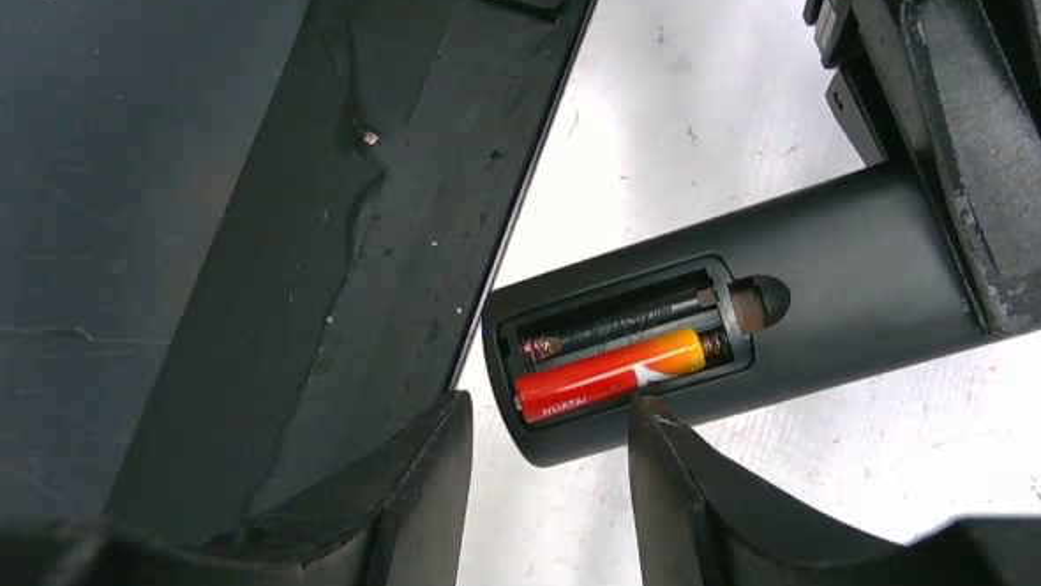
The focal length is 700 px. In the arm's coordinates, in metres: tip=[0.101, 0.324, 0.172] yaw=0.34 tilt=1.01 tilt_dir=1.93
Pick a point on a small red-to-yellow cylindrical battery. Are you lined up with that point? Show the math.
Small red-to-yellow cylindrical battery: at (570, 387)
Going straight down, the gripper lands at: (548, 416)
Error right in the picture: about 0.005 m
Error up in the picture: about 0.007 m
Picture right, in the arm's axes = (cos(yaw), sin(yaw)) = (cos(0.34), sin(0.34)) = (0.943, 0.333)
Picture up, in the arm's axes = (-sin(yaw), cos(yaw)) = (-0.333, 0.943)
Move = error right * picture right + error up * picture up = 0.005 * (0.943, 0.333) + 0.007 * (-0.333, 0.943) = (0.002, 0.008) m
Target = tip + move = (0.101, 0.324) + (0.002, 0.008) = (0.103, 0.332) m
Distance to move = sqrt(0.002^2 + 0.008^2) = 0.008 m
Lined up (within 0.02 m)? 0.008 < 0.02, so yes
